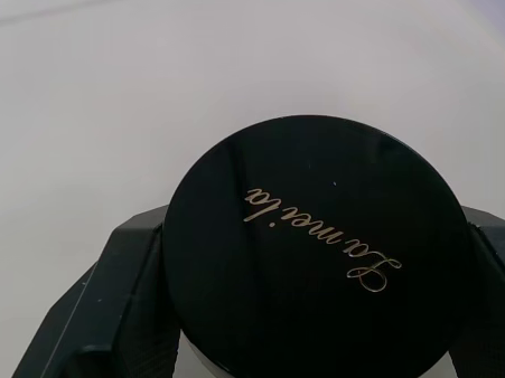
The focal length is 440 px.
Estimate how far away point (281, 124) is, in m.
0.082
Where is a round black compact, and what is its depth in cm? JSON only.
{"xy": [320, 270], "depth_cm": 6.8}
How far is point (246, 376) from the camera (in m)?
0.061
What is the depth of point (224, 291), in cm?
6.7
